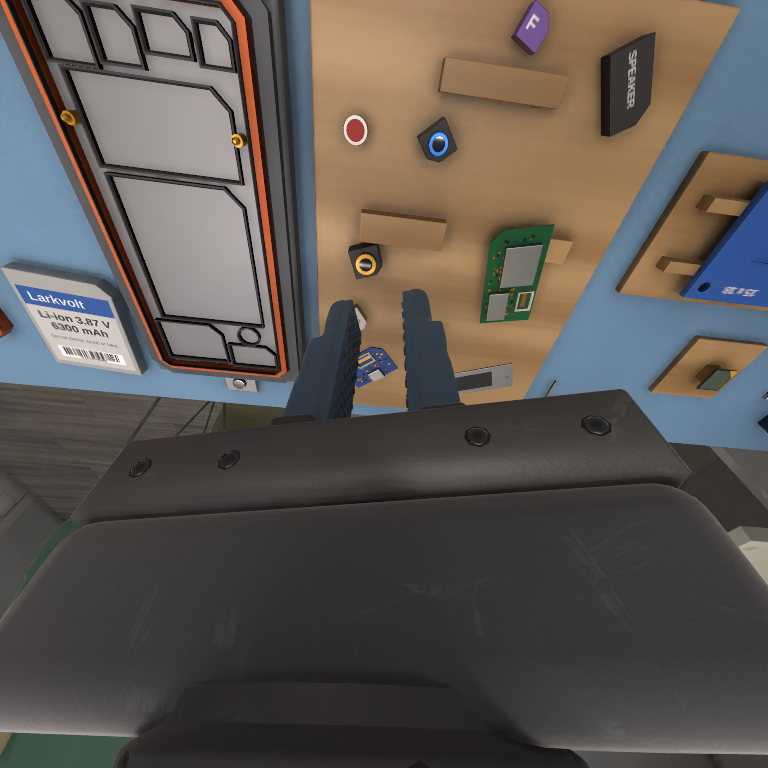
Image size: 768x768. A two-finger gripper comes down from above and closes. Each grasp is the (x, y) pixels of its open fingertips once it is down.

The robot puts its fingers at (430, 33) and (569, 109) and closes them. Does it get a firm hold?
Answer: Yes

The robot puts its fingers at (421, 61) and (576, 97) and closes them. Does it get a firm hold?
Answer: Yes

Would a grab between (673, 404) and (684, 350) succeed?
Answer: No

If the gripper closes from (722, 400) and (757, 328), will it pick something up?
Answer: No

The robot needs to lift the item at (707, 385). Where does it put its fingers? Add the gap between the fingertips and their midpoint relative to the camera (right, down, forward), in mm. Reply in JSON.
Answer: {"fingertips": [[693, 405], [725, 334]], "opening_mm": 68, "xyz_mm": [231, -8, 229]}

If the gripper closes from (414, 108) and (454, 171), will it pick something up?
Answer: Yes

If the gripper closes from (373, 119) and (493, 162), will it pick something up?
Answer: Yes

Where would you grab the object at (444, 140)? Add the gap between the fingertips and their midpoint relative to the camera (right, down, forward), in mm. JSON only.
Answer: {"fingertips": [[386, 107], [481, 169]], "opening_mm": 50, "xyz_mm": [24, -109, 144]}

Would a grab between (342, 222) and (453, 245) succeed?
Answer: Yes

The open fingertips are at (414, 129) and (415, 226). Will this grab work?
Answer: No

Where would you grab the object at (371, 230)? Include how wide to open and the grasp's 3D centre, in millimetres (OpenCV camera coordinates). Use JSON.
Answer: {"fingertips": [[371, 292], [382, 185]], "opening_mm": 56, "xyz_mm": [-4, -76, 174]}

